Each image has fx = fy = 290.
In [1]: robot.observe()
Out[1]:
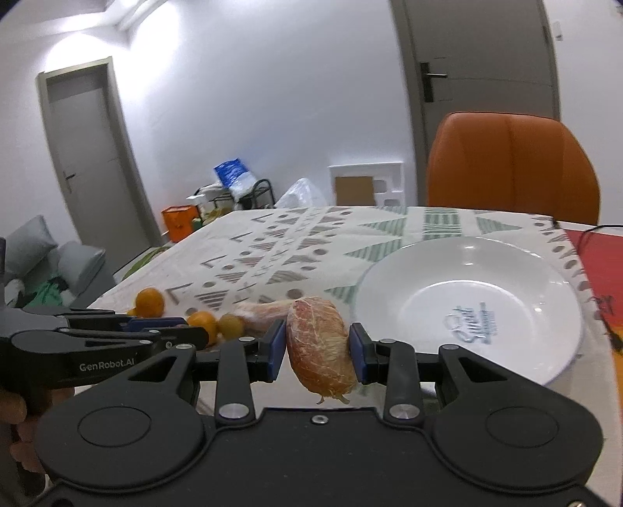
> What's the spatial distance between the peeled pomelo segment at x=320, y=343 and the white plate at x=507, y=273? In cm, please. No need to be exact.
About 24 centimetres
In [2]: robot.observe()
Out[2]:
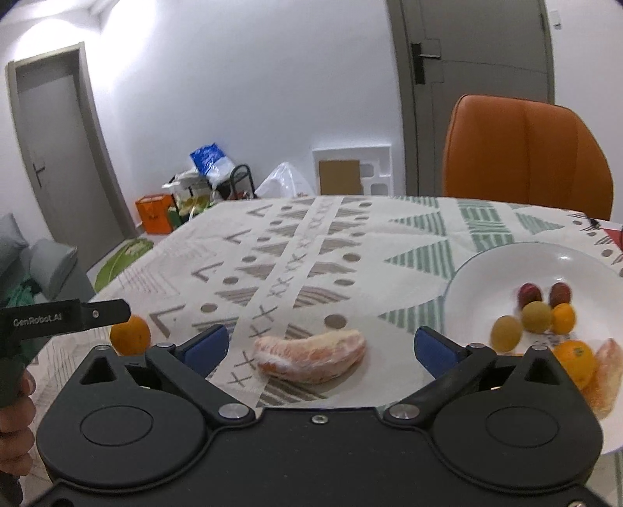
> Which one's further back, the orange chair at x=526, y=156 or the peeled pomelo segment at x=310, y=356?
The orange chair
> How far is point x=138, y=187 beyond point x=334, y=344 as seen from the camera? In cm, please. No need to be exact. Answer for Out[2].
About 212 centimetres
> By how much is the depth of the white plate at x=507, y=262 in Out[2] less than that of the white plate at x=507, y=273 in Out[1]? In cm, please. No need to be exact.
4 centimetres
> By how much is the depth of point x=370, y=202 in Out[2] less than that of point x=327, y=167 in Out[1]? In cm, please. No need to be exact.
136 centimetres
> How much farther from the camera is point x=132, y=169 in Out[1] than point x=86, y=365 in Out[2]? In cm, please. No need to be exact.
219 centimetres
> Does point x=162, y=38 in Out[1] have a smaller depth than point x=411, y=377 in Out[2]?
No
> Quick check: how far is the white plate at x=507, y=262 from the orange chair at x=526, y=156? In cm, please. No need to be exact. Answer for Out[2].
About 51 centimetres
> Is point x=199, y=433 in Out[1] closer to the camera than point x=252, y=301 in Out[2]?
Yes
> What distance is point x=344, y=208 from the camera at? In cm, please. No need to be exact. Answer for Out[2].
About 42 centimetres
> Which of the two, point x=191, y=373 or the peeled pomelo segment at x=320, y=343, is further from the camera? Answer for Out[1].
The peeled pomelo segment at x=320, y=343
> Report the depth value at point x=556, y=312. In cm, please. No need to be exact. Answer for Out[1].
About 19 centimetres
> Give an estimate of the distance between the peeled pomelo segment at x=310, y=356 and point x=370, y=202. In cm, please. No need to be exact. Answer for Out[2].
About 30 centimetres
